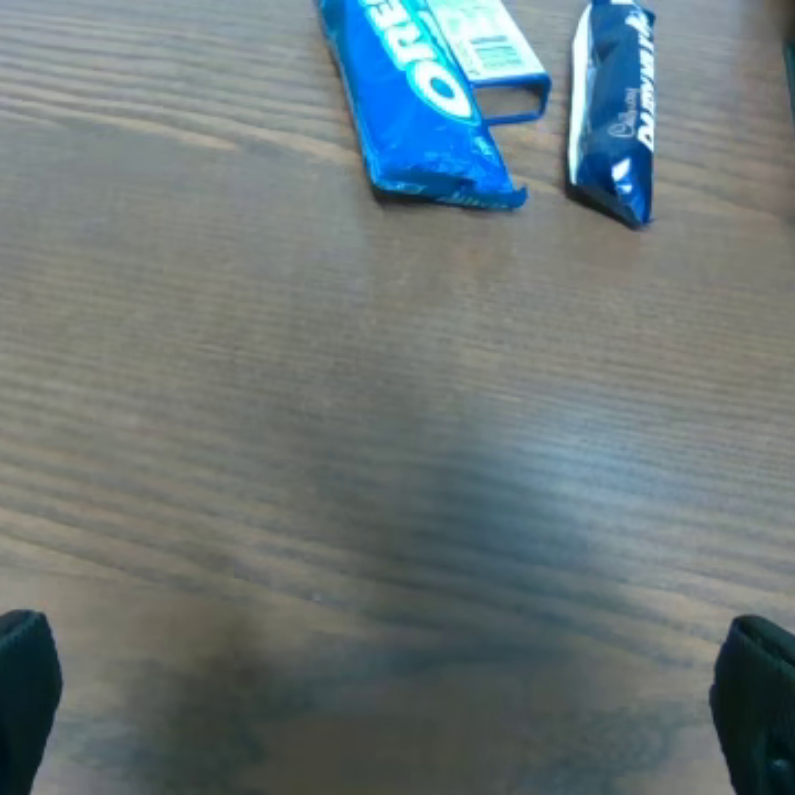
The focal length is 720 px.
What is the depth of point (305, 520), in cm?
20.7
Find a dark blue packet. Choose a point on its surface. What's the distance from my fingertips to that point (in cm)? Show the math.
Where the fingertips would meet: pixel (373, 652), depth ~ 9.5 cm
Dark blue packet: pixel (427, 142), depth ~ 25.3 cm
Ahead = object depth - fingertip depth = 25.3 - 9.5 = 15.8 cm
Right of the fingertips ~ 1.7 cm
Down from the fingertips ~ -12.4 cm
Total distance = sqrt(ahead**2 + right**2 + down**2) = sqrt(15.8**2 + 1.7**2 + (-12.4)**2) = 20.2 cm
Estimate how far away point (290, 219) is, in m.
0.273
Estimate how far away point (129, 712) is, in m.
0.178
